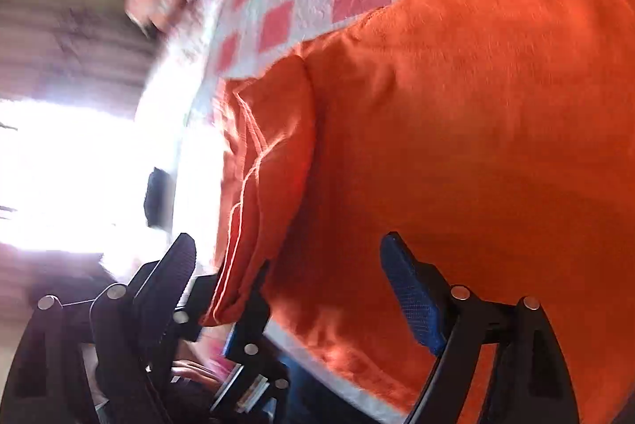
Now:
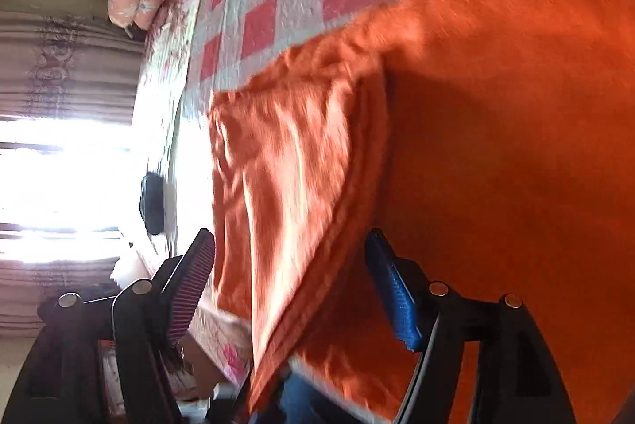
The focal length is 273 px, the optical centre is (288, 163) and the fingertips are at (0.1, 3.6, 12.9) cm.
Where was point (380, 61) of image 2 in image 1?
[373, 52]
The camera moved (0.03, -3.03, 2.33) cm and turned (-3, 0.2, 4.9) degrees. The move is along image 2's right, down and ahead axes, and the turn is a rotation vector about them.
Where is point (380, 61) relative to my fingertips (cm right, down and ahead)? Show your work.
In image 1: (373, 52)
Lens distortion: too large to triangulate
Estimated depth ≈ 12.3 cm
Right of the camera ≈ 4.5 cm
Down from the camera ≈ -5.0 cm
Offset = (right, down, depth) - fingertips = (4.5, -5.0, 12.3) - (0.1, 3.6, 12.9) = (4.4, -8.6, -0.6) cm
If I closed now, would that point be between the fingertips? no
